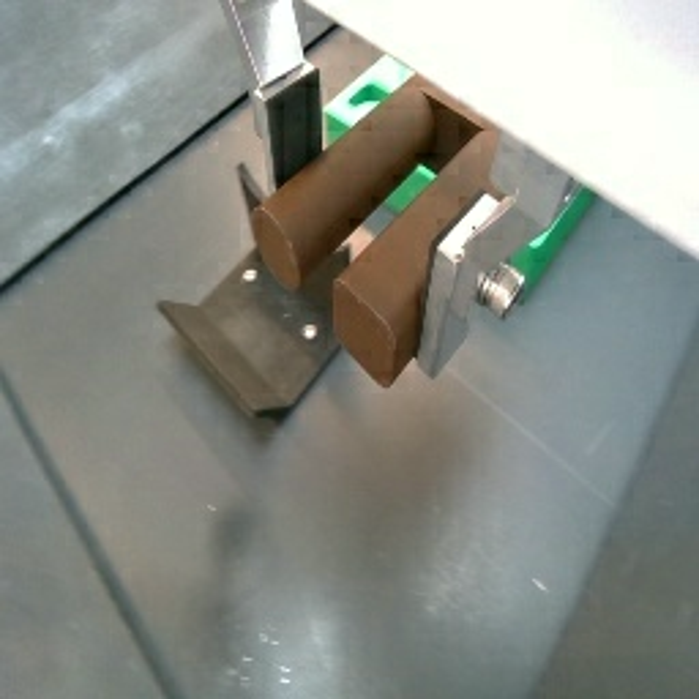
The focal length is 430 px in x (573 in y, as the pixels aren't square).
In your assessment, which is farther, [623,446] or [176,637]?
[623,446]

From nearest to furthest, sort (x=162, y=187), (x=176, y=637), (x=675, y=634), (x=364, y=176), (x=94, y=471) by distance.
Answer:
(x=364, y=176)
(x=675, y=634)
(x=176, y=637)
(x=94, y=471)
(x=162, y=187)

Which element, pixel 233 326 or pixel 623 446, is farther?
pixel 233 326

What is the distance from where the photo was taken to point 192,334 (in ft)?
1.063

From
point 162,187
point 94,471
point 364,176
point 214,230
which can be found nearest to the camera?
point 364,176

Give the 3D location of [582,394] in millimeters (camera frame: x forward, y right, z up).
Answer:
(316, 180, -25)

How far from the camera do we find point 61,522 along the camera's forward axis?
28.9 cm

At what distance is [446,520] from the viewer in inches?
11.17

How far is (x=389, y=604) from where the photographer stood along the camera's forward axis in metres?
0.264

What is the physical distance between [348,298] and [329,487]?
0.635 ft

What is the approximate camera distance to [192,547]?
0.949 feet

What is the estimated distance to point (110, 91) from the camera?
455 millimetres

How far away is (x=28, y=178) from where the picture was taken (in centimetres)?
42.1

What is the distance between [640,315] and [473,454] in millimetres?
172

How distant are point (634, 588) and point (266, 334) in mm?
278

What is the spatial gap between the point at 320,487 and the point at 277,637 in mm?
77

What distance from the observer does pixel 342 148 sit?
0.154 metres

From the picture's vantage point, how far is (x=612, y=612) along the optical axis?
0.232 m

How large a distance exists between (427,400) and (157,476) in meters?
0.207

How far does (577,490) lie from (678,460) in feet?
0.195

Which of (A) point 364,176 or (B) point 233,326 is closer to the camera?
(A) point 364,176

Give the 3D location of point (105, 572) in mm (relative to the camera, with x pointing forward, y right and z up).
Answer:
(286, -160, -113)

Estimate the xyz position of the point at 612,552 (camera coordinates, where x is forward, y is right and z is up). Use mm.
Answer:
(254, 164, -92)
